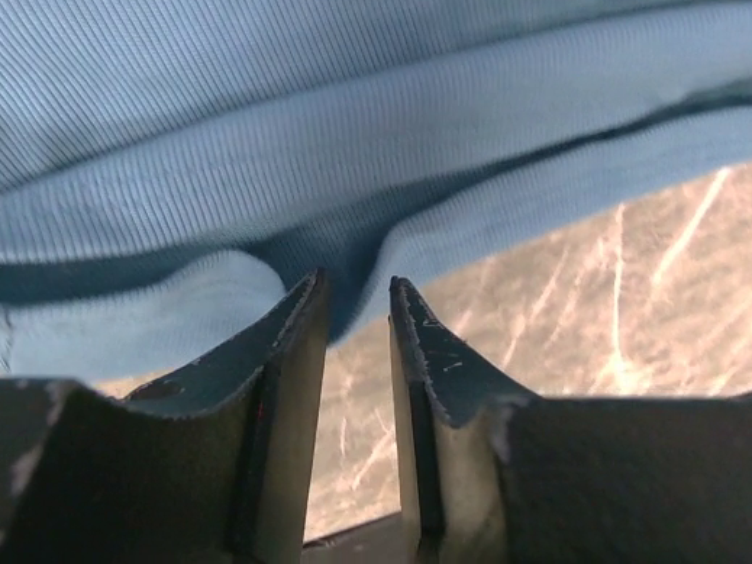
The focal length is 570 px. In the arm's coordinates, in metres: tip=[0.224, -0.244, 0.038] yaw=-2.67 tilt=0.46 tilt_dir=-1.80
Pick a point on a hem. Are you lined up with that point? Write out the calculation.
Hem: at (354, 216)
Going straight down, the gripper lands at: (336, 238)
Gap right in the picture ~ 0.006 m
Gap up in the picture ~ 0.007 m
Picture right, in the arm's axes = (cos(yaw), sin(yaw)) = (cos(-2.67), sin(-2.67)) = (-0.891, -0.454)
Picture up, in the arm's axes = (-sin(yaw), cos(yaw)) = (0.454, -0.891)
Move = gap right * picture right + gap up * picture up = 0.006 * (-0.891, -0.454) + 0.007 * (0.454, -0.891) = (-0.002, -0.009) m
Goal = tip + move = (0.224, -0.244) + (-0.002, -0.009) = (0.222, -0.253) m
Distance to move = sqrt((-0.002)**2 + (-0.009)**2) = 0.009 m
Lined up (within 0.02 m)? 0.009 < 0.02, so yes
